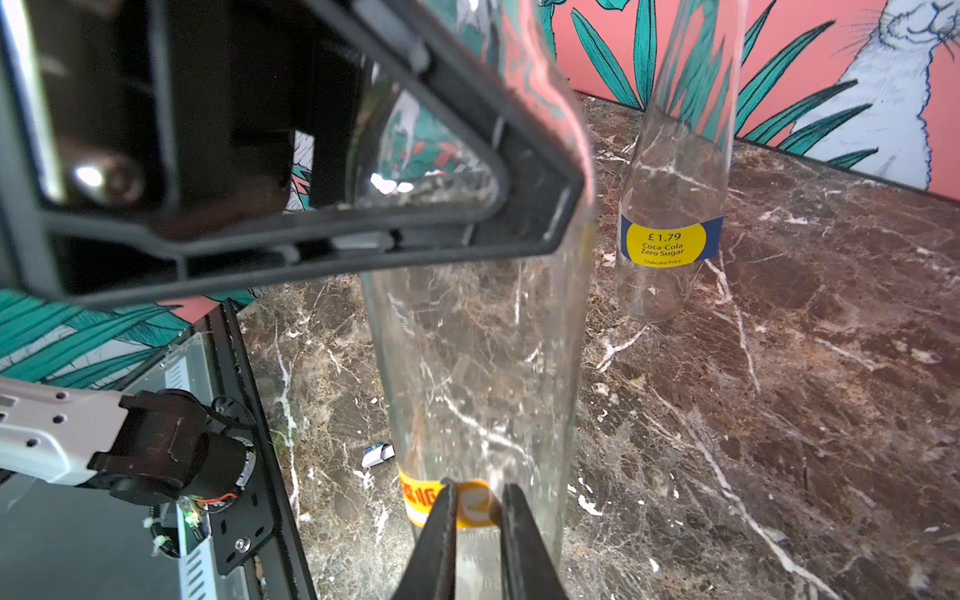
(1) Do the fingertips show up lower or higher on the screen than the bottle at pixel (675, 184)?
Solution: Lower.
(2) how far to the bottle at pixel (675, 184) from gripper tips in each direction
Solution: Right 13.7 cm, up 5.6 cm, forward 18.4 cm.
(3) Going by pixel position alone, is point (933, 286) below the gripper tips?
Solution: No.
